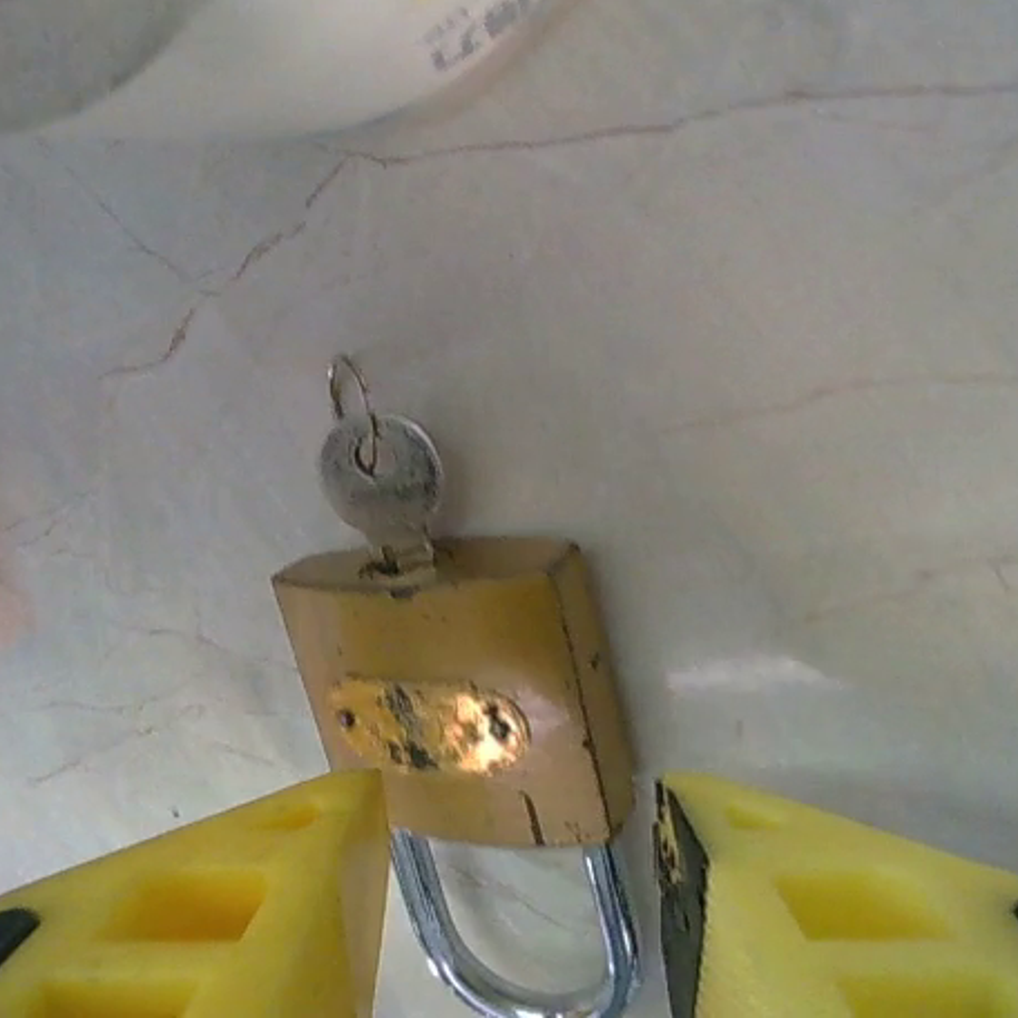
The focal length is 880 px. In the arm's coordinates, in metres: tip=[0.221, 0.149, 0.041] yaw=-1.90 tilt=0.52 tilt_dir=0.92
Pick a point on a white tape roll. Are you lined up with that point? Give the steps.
White tape roll: pixel (135, 14)
Where the gripper would land: (601, 717)
Gap right in the picture ≈ -0.023 m
Gap up in the picture ≈ 0.076 m
Picture right, in the arm's axes = (cos(yaw), sin(yaw)) = (cos(-1.90), sin(-1.90)) = (-0.323, -0.946)
Picture up, in the arm's axes = (-sin(yaw), cos(yaw)) = (0.946, -0.323)
Move = gap right × picture right + gap up × picture up = -0.023 × (-0.323, -0.946) + 0.076 × (0.946, -0.323) = (0.079, -0.003) m
New position = tip + move = (0.221, 0.149) + (0.079, -0.003) = (0.300, 0.146) m
Distance to move = √(0.079² + (-0.003)²) = 0.079 m
Lined up (within 0.02 m)? 0.079 ≥ 0.02, so no
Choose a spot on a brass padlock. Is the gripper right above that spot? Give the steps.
Brass padlock: pixel (463, 697)
Where the gripper would land: (601, 717)
Gap right in the picture ≈ -0.017 m
Gap up in the picture ≈ 0.001 m
Picture right, in the arm's axes = (cos(yaw), sin(yaw)) = (cos(-1.90), sin(-1.90)) = (-0.323, -0.946)
Picture up, in the arm's axes = (-sin(yaw), cos(yaw)) = (0.946, -0.323)
Move = gap right × picture right + gap up × picture up = -0.017 × (-0.323, -0.946) + 0.001 × (0.946, -0.323) = (0.006, 0.016) m
New position = tip + move = (0.221, 0.149) + (0.006, 0.016) = (0.227, 0.165) m
Distance to move = √(0.006² + 0.016²) = 0.017 m
Lined up (within 0.02 m)? 0.017 < 0.02, so yes
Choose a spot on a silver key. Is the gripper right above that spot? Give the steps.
Silver key: pixel (382, 481)
Where the gripper would land: (601, 717)
Gap right in the picture ≈ -0.032 m
Gap up in the picture ≈ 0.027 m
Picture right, in the arm's axes = (cos(yaw), sin(yaw)) = (cos(-1.90), sin(-1.90)) = (-0.323, -0.946)
Picture up, in the arm's axes = (-sin(yaw), cos(yaw)) = (0.946, -0.323)
Move = gap right × picture right + gap up × picture up = -0.032 × (-0.323, -0.946) + 0.027 × (0.946, -0.323) = (0.036, 0.022) m
New position = tip + move = (0.221, 0.149) + (0.036, 0.022) = (0.257, 0.171) m
Distance to move = √(0.036² + 0.022²) = 0.042 m
Lined up (within 0.02 m)? 0.042 ≥ 0.02, so no
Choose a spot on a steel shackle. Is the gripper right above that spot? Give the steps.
Steel shackle: pixel (516, 963)
Where the gripper would land: (601, 717)
Gap right in the picture ≈ -0.019 m
Gap up in the picture ≈ -0.061 m
Picture right, in the arm's axes = (cos(yaw), sin(yaw)) = (cos(-1.90), sin(-1.90)) = (-0.323, -0.946)
Picture up, in the arm's axes = (-sin(yaw), cos(yaw)) = (0.946, -0.323)
Move = gap right × picture right + gap up × picture up = -0.019 × (-0.323, -0.946) + (-0.061) × (0.946, -0.323) = (-0.052, 0.038) m
New position = tip + move = (0.221, 0.149) + (-0.052, 0.038) = (0.169, 0.187) m
Distance to move = √((-0.052)² + 0.038²) = 0.064 m
Lined up (within 0.02 m)? 0.064 ≥ 0.02, so no
